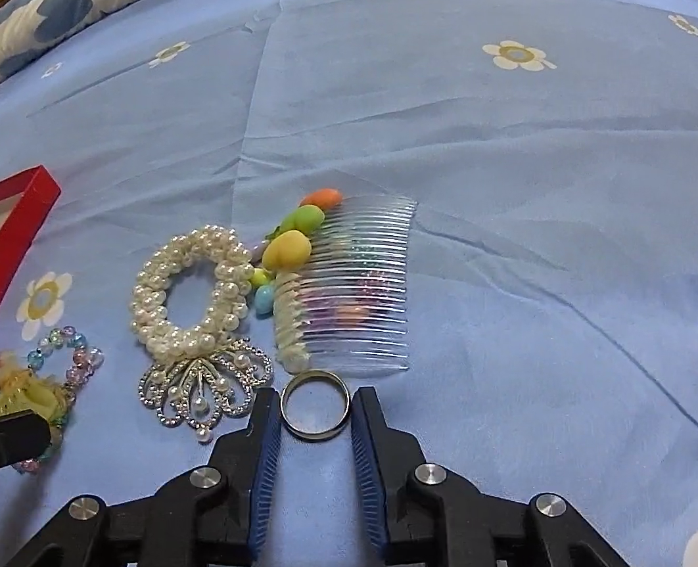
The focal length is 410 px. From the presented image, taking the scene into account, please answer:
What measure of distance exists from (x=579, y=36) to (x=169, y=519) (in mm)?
382

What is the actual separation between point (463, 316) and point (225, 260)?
0.302 ft

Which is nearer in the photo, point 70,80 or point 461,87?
point 461,87

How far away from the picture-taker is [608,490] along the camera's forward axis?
9.2 centimetres

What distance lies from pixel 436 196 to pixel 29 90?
2.199ft

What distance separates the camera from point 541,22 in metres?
0.263

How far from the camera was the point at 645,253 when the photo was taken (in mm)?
136

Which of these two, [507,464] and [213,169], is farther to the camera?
[213,169]

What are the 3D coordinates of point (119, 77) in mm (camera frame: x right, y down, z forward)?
(-238, -224, 341)

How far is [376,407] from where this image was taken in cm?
10.9

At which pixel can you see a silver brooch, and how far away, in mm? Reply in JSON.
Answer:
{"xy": [201, 389], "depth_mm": 131}

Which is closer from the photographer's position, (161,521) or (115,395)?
(161,521)

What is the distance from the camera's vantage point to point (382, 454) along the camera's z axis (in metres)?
0.088

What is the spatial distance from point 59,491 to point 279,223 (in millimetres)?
151

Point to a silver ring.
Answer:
(313, 403)

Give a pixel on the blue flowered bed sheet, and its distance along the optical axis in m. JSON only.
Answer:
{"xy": [534, 212], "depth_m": 0.156}

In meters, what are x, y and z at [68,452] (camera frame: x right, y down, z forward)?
(-0.112, 0.068, 0.125)

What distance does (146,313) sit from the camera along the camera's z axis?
14.6 centimetres

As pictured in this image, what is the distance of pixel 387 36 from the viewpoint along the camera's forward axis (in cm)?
26.7

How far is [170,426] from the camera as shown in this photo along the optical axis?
0.128m
